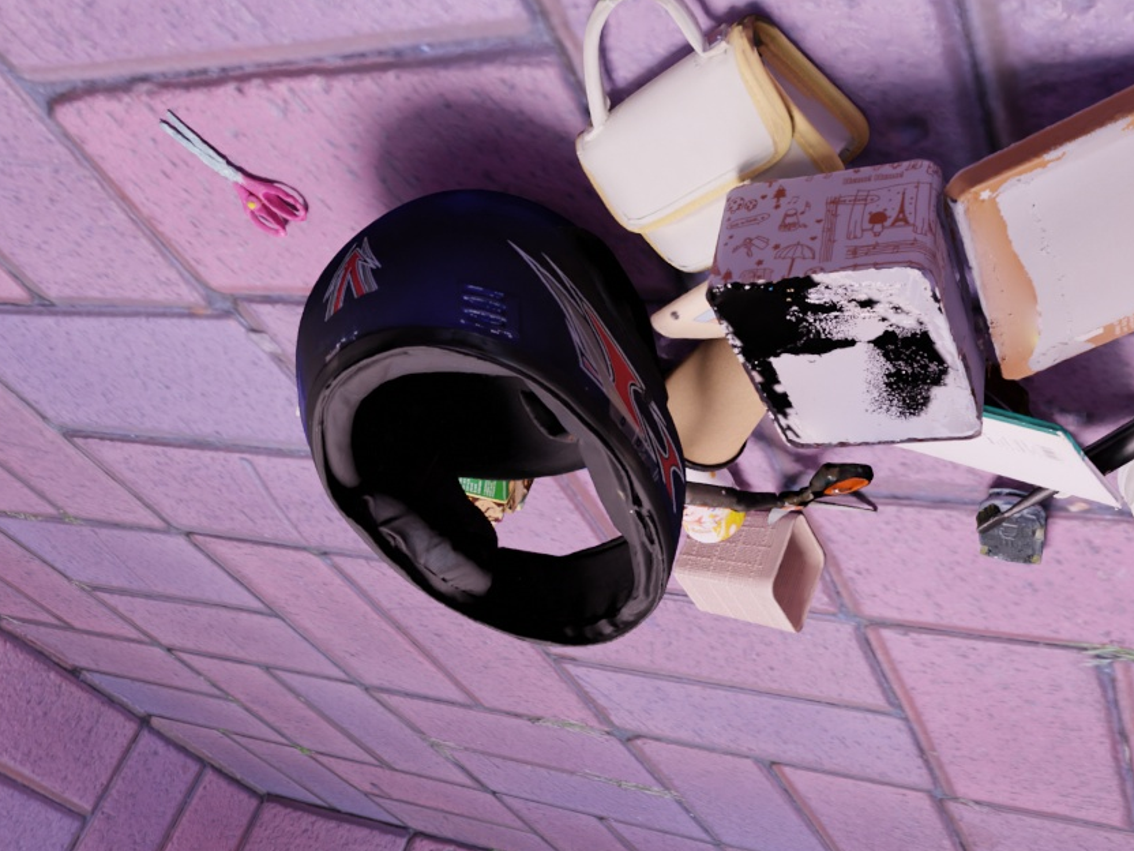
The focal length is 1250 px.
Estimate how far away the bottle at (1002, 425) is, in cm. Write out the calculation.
Opposite edges: (915, 442), (1082, 495)
Real size across the line of sight ≈ 12.7 cm
Size in pixels = √((1082 - 915)² + (495 - 442)²) = 175 px
Distance from the camera = focal length · real size / size in pixels = 1250 · 12.7 / 175 = 90.7 cm
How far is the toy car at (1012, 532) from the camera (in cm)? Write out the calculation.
Opposite edges: (1011, 487), (1011, 562)
Real size across the line of sight ≈ 6.2 cm
Size in pixels = 562 - 487 = 75 px
Distance from the camera = focal length · real size / size in pixels = 1250 · 6.2 / 75 = 103.3 cm
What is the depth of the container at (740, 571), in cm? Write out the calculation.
Opposite edges: (673, 568), (823, 568)
Real size across the line of sight ≈ 14.3 cm
Size in pixels = 823 - 673 = 150 px
Distance from the camera = focal length · real size / size in pixels = 1250 · 14.3 / 150 = 119.2 cm
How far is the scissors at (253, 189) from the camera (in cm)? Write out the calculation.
Opposite edges: (159, 122), (307, 216)
Real size across the line of sight ≈ 13.8 cm
Size in pixels = √((307 - 159)² + (216 - 122)²) = 175 px
Distance from the camera = focal length · real size / size in pixels = 1250 · 13.8 / 175 = 98.6 cm
